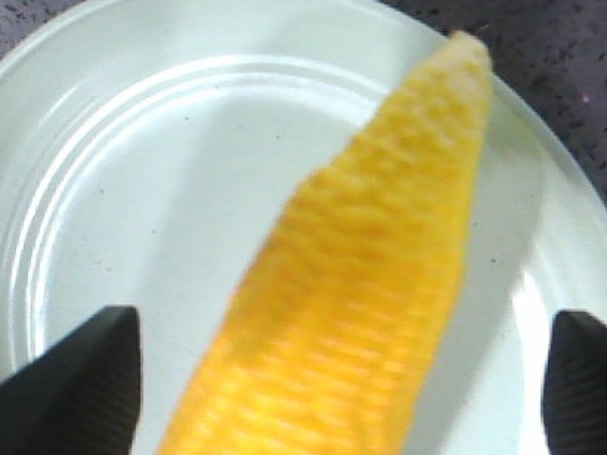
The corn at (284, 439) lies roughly 0.021 m from the fingertips.
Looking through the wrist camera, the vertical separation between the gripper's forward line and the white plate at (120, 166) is 0.005 m up.
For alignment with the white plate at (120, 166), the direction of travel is left.
